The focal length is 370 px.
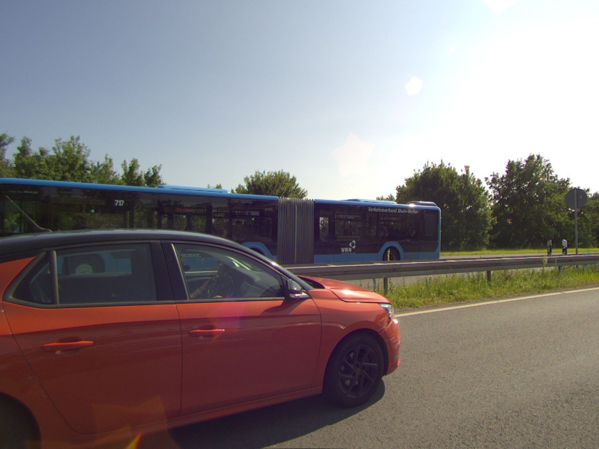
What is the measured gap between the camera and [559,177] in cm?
5805

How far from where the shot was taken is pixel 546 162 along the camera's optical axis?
159ft

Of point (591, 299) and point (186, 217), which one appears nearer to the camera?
point (591, 299)

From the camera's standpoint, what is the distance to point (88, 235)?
36.1 feet

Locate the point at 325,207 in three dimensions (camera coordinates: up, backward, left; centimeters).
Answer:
(65, -1490, -105)

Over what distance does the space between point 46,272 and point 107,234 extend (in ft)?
28.2

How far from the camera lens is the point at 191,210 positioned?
1472 cm

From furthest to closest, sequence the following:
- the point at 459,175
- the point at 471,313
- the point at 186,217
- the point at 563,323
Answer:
1. the point at 459,175
2. the point at 186,217
3. the point at 471,313
4. the point at 563,323

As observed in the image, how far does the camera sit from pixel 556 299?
8193 millimetres

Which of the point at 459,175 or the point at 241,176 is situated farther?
the point at 459,175

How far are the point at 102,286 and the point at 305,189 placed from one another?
1617 inches

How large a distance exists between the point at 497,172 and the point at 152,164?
152 feet

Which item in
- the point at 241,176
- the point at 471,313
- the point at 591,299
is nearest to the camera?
the point at 471,313

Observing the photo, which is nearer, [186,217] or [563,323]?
[563,323]

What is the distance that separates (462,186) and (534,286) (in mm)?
35558

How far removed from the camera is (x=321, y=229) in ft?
48.5

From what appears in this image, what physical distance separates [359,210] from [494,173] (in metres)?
45.1

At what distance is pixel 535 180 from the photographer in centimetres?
4836

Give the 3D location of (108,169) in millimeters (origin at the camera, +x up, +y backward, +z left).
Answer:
(3651, -25916, 13261)

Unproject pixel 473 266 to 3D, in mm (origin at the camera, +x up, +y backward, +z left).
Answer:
(-1097, -9816, -4671)

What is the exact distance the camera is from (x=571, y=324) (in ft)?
19.4

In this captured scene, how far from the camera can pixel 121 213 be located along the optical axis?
13.4 meters

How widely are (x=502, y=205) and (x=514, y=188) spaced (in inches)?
119
